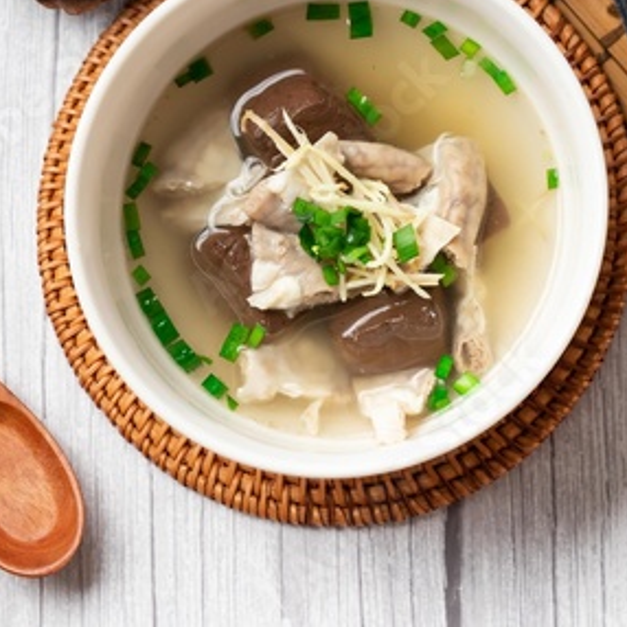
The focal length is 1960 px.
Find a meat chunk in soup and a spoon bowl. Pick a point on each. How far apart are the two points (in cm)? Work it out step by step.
Meat chunk in soup: at (297, 108), depth ~ 57.7 cm
Spoon bowl: at (23, 489), depth ~ 61.1 cm
Gap in the image plane ~ 14.5 cm
Depth gap = 61.1 - 57.7 = 3.4 cm
Distance = sqrt(gap in the image plane**2 + depth gap**2) = sqrt(14.5**2 + 3.4**2) = 14.9 cm
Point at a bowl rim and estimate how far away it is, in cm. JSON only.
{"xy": [327, 452], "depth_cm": 55.4}
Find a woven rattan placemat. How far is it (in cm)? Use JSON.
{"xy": [375, 487], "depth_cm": 59.1}
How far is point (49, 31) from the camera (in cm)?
61.4
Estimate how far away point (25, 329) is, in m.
0.614
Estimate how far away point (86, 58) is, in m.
0.604
